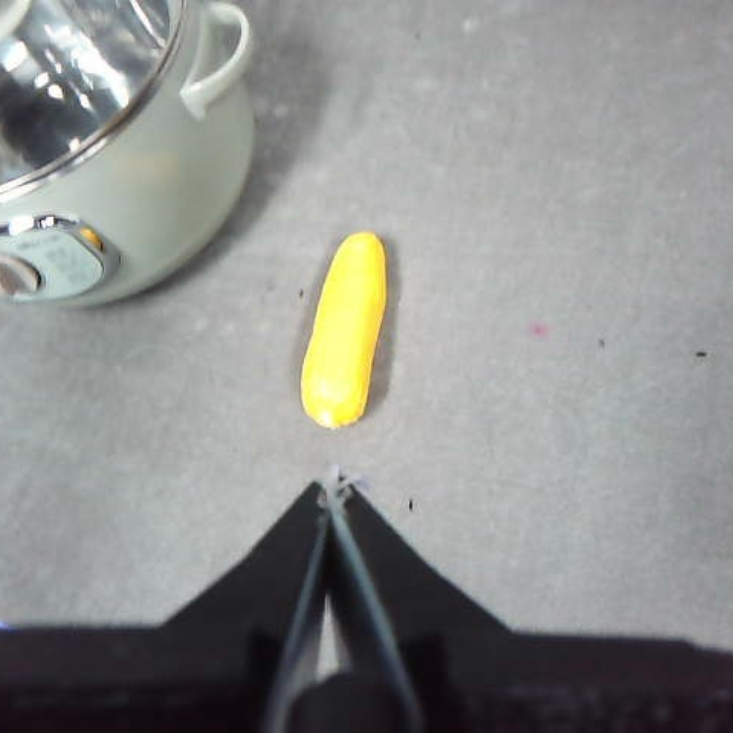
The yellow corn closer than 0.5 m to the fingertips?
Yes.
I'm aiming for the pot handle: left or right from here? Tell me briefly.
I'd say left.
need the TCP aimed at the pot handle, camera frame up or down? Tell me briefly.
Looks like up.
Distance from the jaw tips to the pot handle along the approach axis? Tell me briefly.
Around 0.332 m forward.
